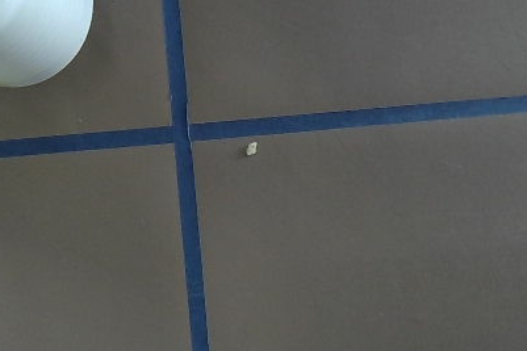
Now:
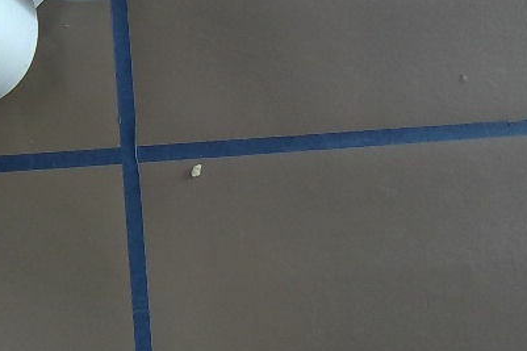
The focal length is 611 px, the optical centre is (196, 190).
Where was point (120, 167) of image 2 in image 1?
[172, 146]
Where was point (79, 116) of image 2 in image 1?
[129, 94]
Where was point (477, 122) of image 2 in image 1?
out of view
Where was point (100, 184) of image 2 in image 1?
[152, 164]
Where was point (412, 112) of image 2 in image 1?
[478, 83]
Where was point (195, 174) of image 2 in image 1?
[250, 152]
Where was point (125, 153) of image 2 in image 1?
[177, 131]
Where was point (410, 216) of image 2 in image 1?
[477, 193]
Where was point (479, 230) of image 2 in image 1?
out of view
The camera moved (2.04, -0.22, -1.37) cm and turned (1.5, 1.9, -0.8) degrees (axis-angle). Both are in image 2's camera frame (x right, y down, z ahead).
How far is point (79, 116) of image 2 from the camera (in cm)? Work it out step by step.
Same point in image 1: (129, 94)
Lens distortion: small
Corrected for the turn = (129, 94) rotated by (-1.5, -1.9, 0.8) degrees = (110, 109)
Parallax in x = 110 − 79 = 31 px
Pixels from centre = 110 − 196 = -86 px
Depth = (focal length × move right − pixels from centre × move ahead) ÷ parallax = (611 × 2.04 − (-86) × (-1.37)) ÷ 31 = (1246.44 − 117.82) ÷ 31 = 1128.62 ÷ 31 = 36.4 cm
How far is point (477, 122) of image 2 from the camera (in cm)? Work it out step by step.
Same point in image 1: out of view, so can't triangulate
Depth by eye ≈ 37.2 cm
